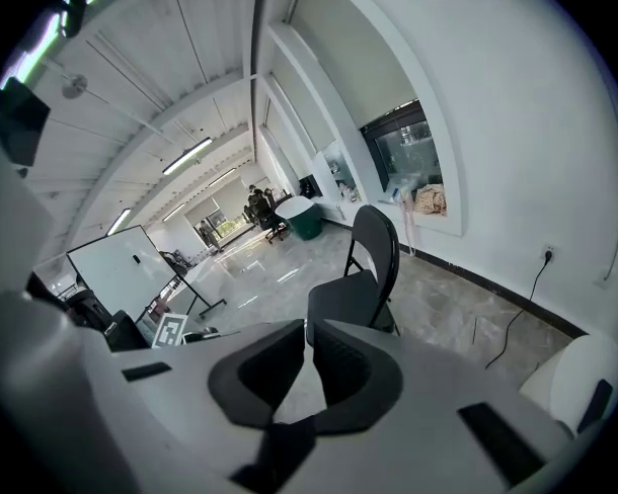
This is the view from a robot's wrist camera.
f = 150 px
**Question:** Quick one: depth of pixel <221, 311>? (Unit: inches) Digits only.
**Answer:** 83.5

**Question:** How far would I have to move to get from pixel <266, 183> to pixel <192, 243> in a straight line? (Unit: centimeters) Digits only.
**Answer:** 335.2

